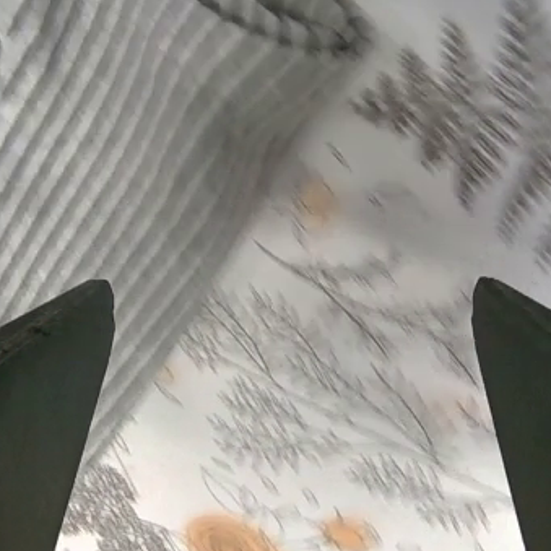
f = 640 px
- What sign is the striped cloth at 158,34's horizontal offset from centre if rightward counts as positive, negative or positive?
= negative
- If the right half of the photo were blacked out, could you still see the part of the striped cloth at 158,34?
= yes
